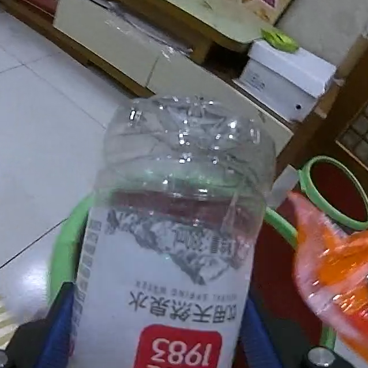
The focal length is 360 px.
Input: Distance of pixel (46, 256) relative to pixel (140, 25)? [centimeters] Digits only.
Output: 77.0
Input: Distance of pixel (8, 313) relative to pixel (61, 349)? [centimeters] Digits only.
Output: 15.8
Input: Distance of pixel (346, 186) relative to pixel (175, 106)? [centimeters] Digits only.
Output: 101.8
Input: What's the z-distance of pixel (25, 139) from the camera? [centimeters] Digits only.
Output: 90.7
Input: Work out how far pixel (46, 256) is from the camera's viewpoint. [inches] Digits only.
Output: 28.3
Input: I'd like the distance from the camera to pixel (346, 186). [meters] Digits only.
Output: 0.995
